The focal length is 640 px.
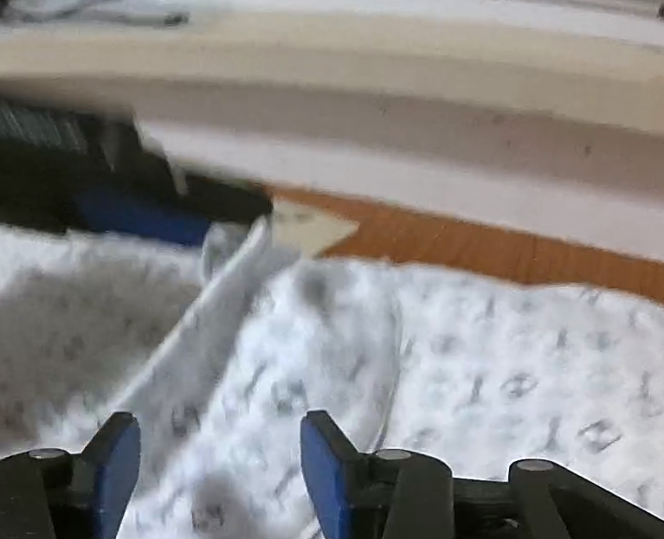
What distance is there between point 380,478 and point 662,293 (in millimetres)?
302

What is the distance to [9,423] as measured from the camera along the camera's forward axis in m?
0.233

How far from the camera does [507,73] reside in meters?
0.322

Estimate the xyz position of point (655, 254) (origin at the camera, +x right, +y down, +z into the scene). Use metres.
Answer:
(0.200, -0.009, 0.364)

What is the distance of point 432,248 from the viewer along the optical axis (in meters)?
0.384

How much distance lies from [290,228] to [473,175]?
120 millimetres

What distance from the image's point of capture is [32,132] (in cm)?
16.7

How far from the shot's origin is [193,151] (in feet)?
1.595

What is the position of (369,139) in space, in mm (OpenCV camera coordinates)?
(25, -84, 419)

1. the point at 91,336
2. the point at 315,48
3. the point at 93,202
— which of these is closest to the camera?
the point at 93,202

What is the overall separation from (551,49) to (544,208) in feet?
0.316

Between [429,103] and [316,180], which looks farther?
[316,180]

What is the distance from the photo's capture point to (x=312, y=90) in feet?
1.379

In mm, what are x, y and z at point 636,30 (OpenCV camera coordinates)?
(218, -162, 396)

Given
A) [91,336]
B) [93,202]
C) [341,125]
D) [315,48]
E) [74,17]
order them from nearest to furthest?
[93,202] → [91,336] → [315,48] → [341,125] → [74,17]

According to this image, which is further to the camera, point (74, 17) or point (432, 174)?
point (74, 17)

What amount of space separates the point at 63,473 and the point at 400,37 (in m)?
0.352

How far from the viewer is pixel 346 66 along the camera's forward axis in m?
0.359

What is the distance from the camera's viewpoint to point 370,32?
40.0 cm

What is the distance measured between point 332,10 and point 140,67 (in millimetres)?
161

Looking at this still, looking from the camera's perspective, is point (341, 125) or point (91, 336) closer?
point (91, 336)

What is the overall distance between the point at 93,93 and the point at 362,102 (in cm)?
24.2

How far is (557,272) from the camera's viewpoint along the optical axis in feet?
1.179
